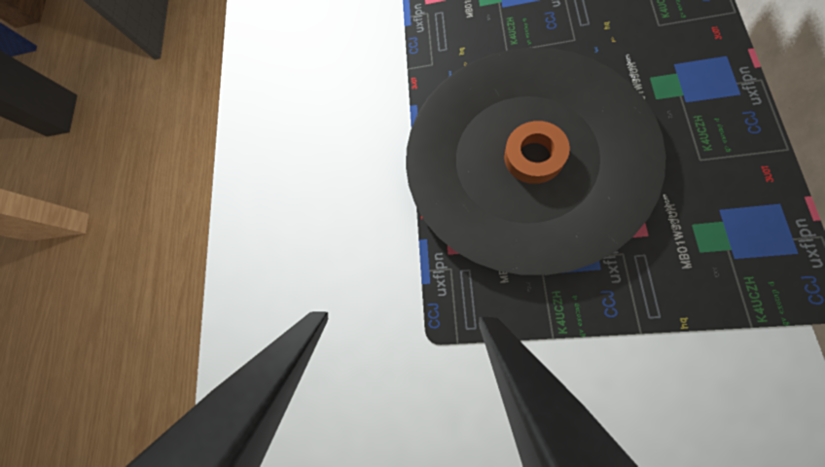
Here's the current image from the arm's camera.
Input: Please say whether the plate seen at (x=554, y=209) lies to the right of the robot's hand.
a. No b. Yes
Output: b
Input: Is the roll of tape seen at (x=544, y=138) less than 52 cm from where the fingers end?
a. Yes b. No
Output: a
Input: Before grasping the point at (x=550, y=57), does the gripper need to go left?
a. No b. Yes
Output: a
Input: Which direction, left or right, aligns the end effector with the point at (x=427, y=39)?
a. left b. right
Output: b
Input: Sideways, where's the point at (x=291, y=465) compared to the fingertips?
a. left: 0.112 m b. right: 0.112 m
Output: a
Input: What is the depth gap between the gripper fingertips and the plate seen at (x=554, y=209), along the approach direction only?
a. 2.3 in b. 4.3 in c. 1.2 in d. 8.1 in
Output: d
